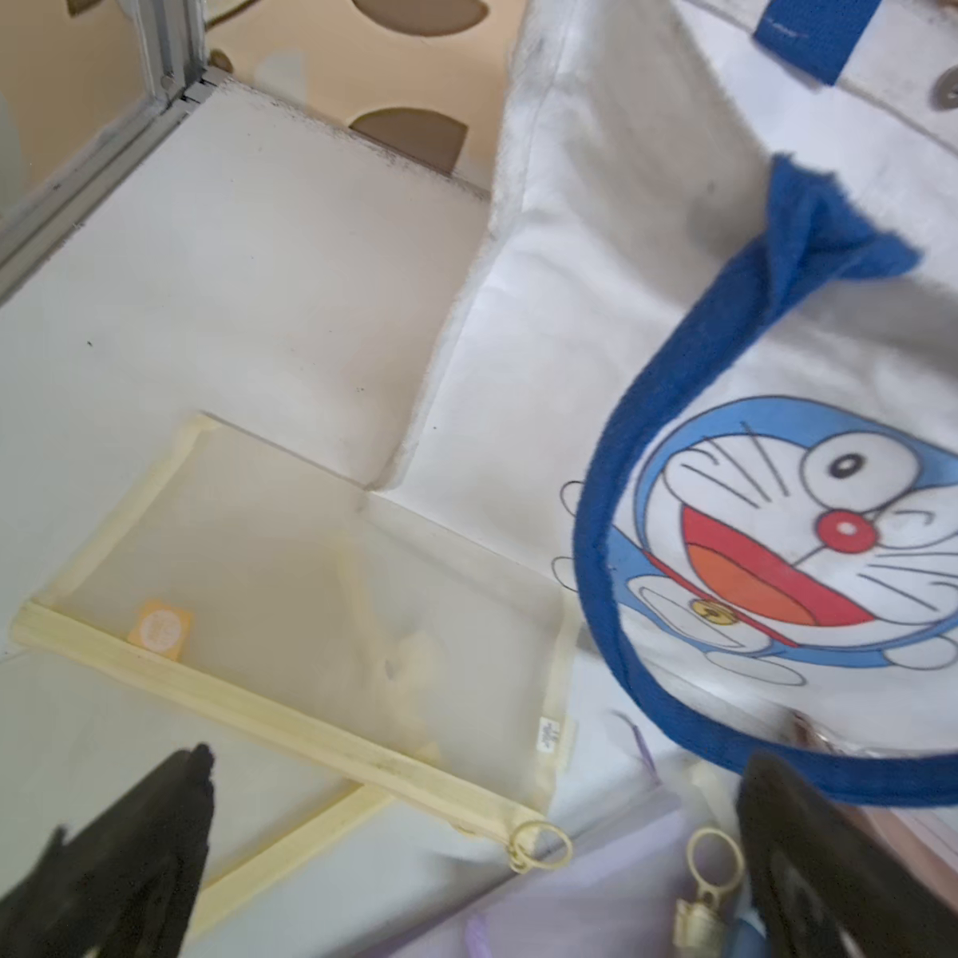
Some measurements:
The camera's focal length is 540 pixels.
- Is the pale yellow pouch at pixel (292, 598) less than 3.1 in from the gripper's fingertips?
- no
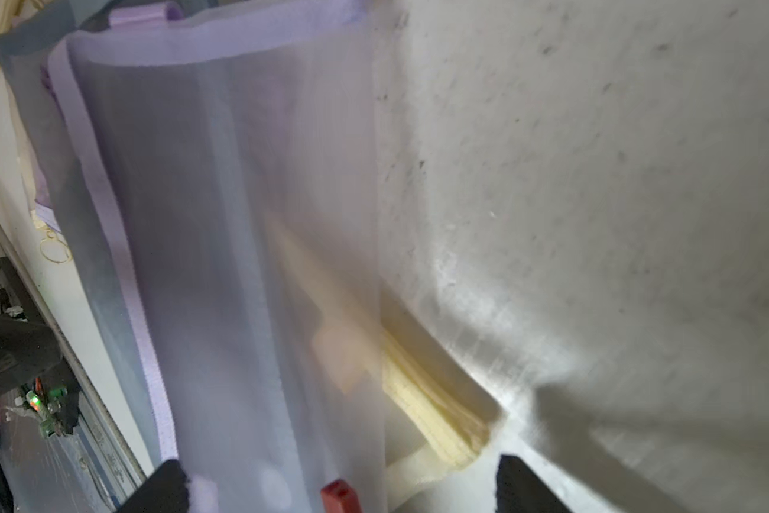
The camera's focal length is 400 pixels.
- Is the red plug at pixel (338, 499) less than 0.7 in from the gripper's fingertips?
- no
